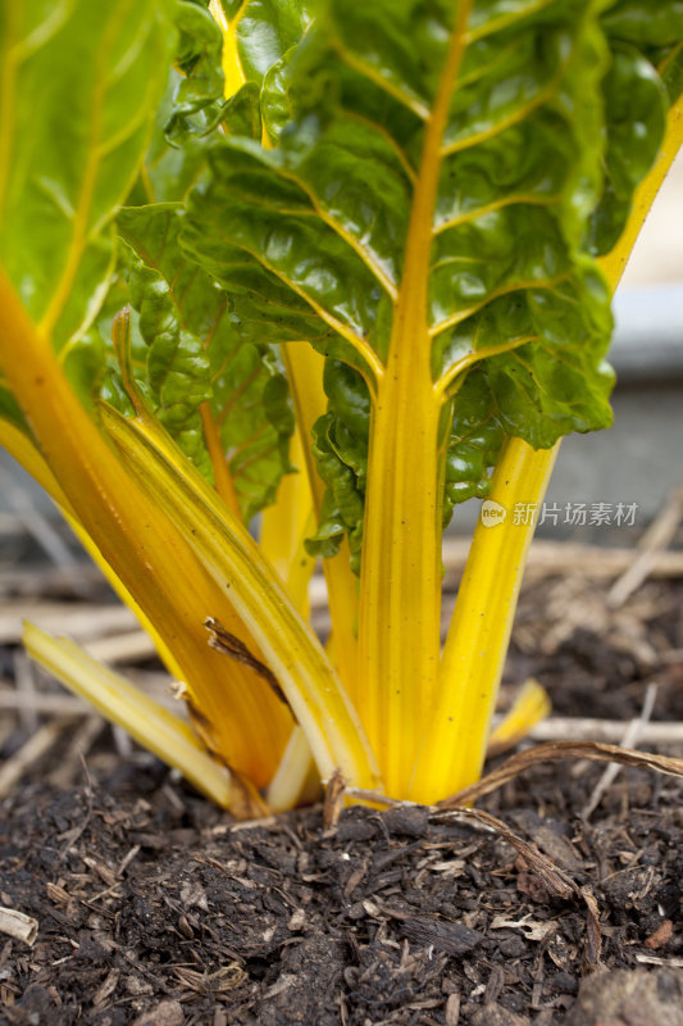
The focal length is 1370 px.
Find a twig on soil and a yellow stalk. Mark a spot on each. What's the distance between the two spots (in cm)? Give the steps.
Twig on soil: at (625, 743), depth ≈ 54.6 cm
Yellow stalk: at (251, 598), depth ≈ 44.1 cm
Gap in the image plane ≈ 15.6 cm
Depth gap = 54.6 - 44.1 = 10.5 cm
Distance = √(gap in the image plane² + depth gap²) = √(15.6² + 10.5²) = 18.8 cm
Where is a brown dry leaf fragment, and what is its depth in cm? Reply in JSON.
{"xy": [545, 874], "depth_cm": 43.1}
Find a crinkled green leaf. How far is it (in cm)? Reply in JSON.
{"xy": [205, 361], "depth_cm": 43.7}
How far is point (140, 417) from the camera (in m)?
0.424
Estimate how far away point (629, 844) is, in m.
0.460
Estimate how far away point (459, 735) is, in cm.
45.7
